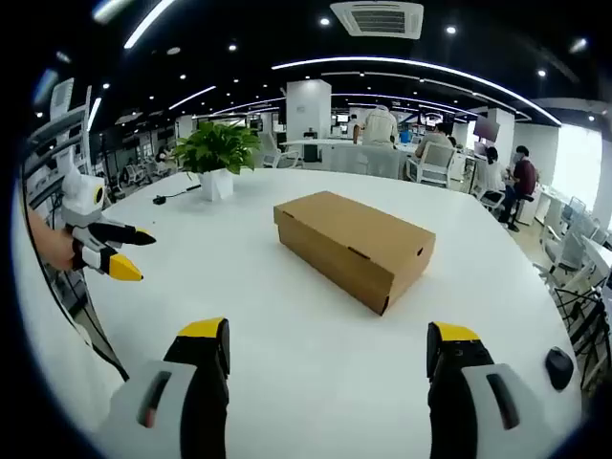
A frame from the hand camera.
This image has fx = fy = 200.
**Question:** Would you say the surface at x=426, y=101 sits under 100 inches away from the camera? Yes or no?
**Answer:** No

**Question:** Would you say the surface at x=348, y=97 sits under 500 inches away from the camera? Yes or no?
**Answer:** Yes

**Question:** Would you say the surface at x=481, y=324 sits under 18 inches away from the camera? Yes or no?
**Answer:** Yes

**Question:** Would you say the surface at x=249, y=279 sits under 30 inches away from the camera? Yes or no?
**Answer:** Yes

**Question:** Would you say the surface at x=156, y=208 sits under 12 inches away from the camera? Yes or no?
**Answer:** No

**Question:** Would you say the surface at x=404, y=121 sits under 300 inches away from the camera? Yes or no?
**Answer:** Yes

